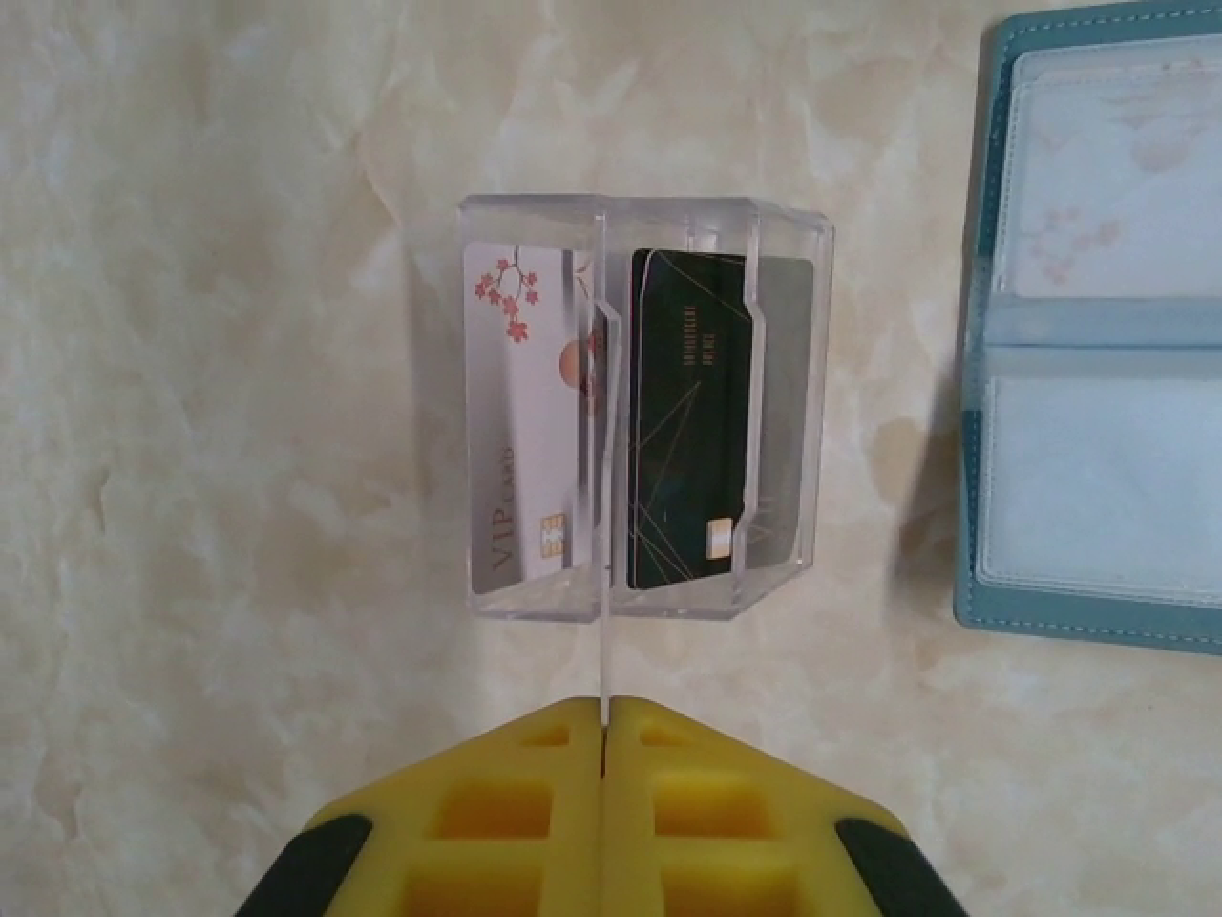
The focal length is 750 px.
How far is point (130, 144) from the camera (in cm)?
26.7
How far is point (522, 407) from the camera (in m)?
0.19
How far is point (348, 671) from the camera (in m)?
0.28
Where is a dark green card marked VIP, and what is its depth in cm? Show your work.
Position in the image: (690, 396)
Opposite edges: (686, 579), (693, 252)
Size in pixels = √((693 - 686)² + (579 - 252)²) = 327 px
True size ≈ 8.4 cm
Distance = focal length × true size / size in pixels = 750 × 8.4 / 327 = 19.3 cm
